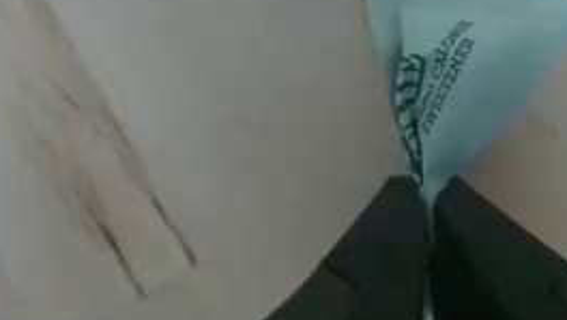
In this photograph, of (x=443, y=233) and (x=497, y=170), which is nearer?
(x=443, y=233)

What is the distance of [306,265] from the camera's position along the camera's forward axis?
0.114 m

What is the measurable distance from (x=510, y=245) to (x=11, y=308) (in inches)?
3.28

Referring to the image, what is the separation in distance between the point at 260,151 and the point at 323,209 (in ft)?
0.044

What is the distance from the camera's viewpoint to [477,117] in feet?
0.328

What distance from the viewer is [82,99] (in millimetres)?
116

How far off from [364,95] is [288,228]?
0.080 feet

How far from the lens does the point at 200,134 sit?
11.4cm

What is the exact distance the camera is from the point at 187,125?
11.4cm

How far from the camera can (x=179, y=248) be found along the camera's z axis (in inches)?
4.60

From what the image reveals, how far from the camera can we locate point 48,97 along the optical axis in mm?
117

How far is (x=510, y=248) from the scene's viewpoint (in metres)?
0.079

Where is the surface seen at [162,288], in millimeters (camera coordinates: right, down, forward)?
(-19, 20, 118)

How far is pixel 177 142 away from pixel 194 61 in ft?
0.044

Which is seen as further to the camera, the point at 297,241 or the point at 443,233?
the point at 297,241

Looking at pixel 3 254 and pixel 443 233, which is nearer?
pixel 443 233

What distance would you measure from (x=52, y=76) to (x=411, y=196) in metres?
0.062

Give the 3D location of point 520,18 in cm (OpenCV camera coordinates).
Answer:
(3.5, -2.1, 9.8)

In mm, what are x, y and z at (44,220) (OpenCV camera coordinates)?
(-39, 9, 120)

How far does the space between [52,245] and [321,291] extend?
0.064 metres

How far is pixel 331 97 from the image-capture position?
0.110 metres
